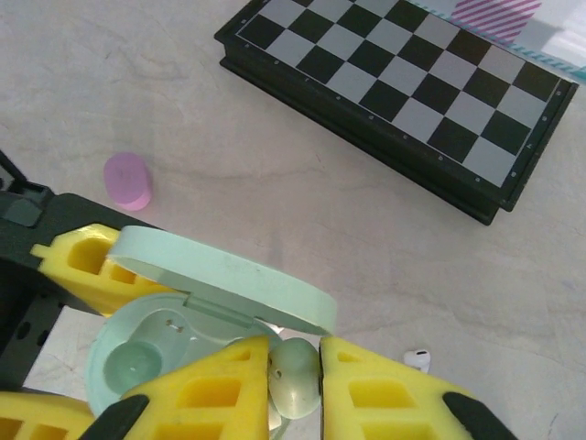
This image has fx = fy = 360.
Q1. Which of the pale earbud at pixel (294, 361) or the white earbud at pixel (417, 359) could a straight wire from the camera reach using the shorter length?
A: the pale earbud
B: the white earbud
A1. A

Q2. If the image is given a quarter turn clockwise, would the pale earbud at pixel (294, 361) end up above or below the pink disc?
A: above
B: below
A2. B

Q3. Of the white earbud at pixel (417, 359) or the pale earbud at pixel (294, 361), which one would someone be wrong to call the one on the right in this photo?
A: the white earbud
B: the pale earbud
A3. B

Q4. If the pink disc tows the white earbud at pixel (417, 359) behind it, which way is the pair heading in the image, left or right?
A: left
B: right
A4. A

Q5. Under the convention that brightness falls off with distance from the lens in a depth image, which object shows up more dimly, the pale earbud at pixel (294, 361) or the white earbud at pixel (417, 359)?
A: the white earbud
B: the pale earbud
A5. A

Q6. After mirroring the image left-to-right, which would appear higher, the pale earbud at pixel (294, 361) or the pink disc?
A: the pink disc
B: the pale earbud
A6. A

